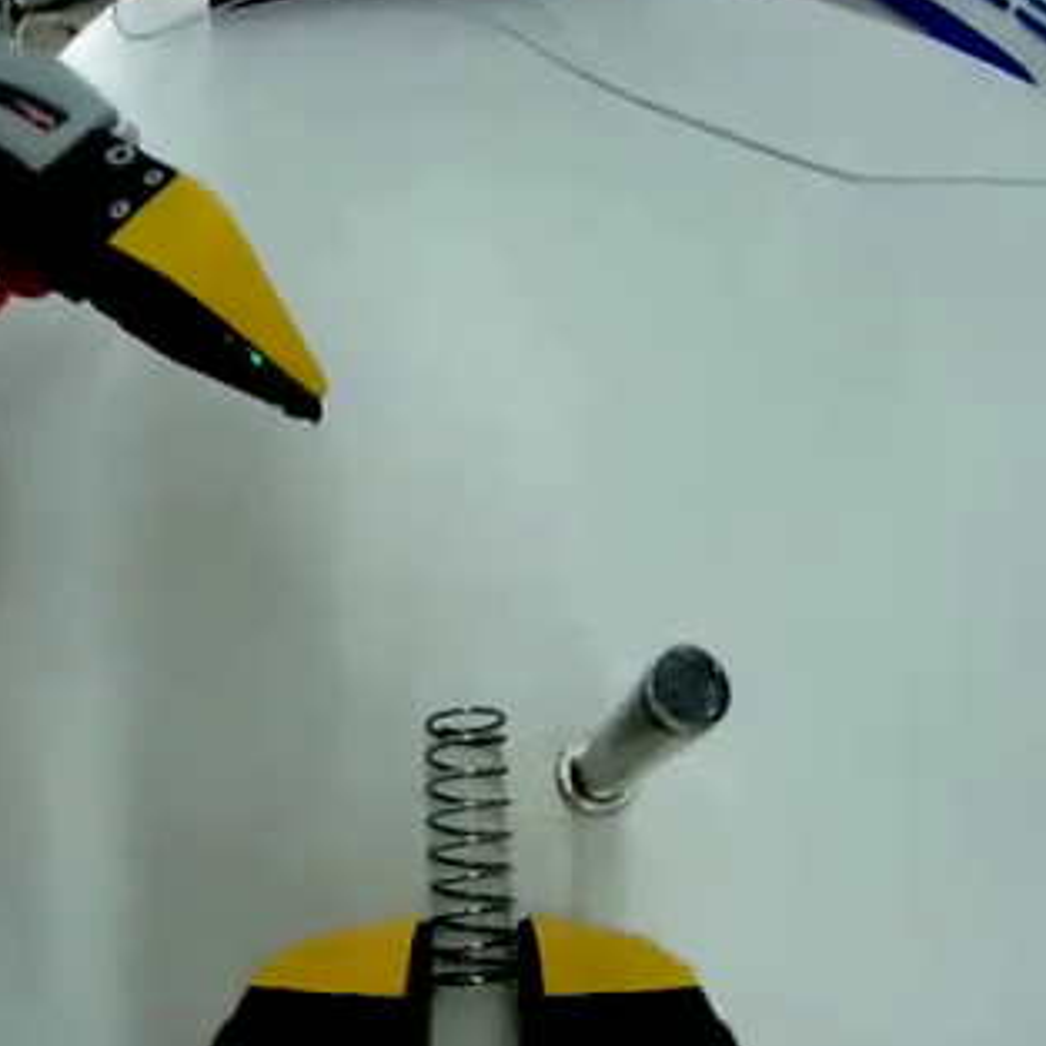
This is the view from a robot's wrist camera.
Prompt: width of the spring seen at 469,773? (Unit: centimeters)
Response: 1.5

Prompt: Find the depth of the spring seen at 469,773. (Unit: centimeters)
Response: 13.4

